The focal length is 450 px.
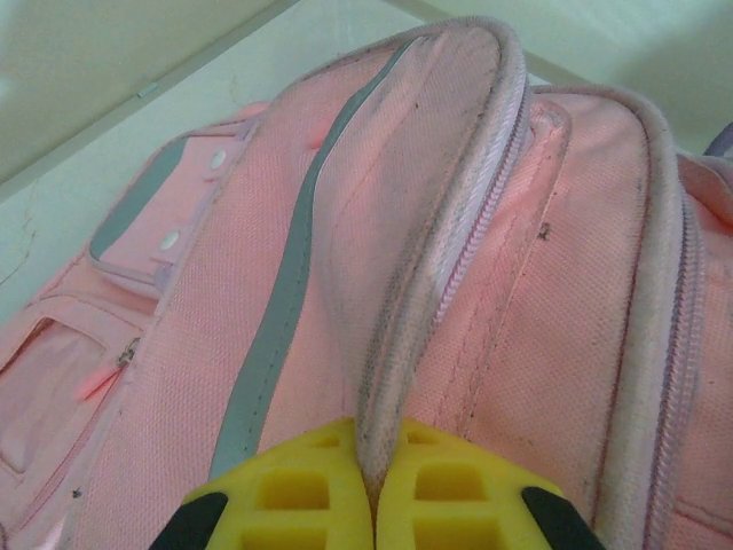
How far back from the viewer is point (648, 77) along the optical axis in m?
0.492

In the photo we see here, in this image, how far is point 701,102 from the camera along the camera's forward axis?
47.9 centimetres

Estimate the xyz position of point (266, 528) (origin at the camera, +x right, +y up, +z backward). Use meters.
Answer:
(-0.013, -0.033, -0.058)

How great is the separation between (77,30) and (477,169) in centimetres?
45.1

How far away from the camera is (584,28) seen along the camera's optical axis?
0.497 metres

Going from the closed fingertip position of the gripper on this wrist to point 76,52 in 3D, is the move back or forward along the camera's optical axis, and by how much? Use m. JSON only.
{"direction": "forward", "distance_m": 0.304}

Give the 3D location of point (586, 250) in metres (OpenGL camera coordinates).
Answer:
(0.052, 0.006, -0.106)

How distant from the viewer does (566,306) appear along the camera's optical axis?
4.04 inches

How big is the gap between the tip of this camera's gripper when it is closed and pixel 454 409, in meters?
0.018

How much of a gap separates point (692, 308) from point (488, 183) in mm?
56

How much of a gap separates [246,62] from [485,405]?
48.9cm

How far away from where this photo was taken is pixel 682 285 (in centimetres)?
10.0

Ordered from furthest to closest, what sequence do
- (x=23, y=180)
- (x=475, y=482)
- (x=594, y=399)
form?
(x=23, y=180), (x=594, y=399), (x=475, y=482)

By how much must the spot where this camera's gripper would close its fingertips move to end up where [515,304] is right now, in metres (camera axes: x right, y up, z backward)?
(0.034, 0.028, -0.015)

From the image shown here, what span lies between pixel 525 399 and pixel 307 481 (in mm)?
52

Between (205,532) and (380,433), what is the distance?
1.15 inches

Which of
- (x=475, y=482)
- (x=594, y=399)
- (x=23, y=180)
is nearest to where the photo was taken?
(x=475, y=482)

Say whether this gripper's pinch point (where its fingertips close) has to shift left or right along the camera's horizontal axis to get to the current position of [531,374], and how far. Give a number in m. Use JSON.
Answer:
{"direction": "right", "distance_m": 0.035}

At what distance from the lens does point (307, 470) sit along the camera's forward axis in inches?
2.79

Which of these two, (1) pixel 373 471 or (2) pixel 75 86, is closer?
(1) pixel 373 471

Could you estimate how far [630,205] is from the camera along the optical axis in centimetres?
10.8

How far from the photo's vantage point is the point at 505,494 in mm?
62

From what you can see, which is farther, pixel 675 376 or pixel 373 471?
pixel 675 376

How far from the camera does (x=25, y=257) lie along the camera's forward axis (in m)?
0.360

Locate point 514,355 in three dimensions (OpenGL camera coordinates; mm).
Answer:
(34, -19, -103)

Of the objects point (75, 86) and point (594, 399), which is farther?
point (75, 86)

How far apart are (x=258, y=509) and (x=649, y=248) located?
0.095 metres
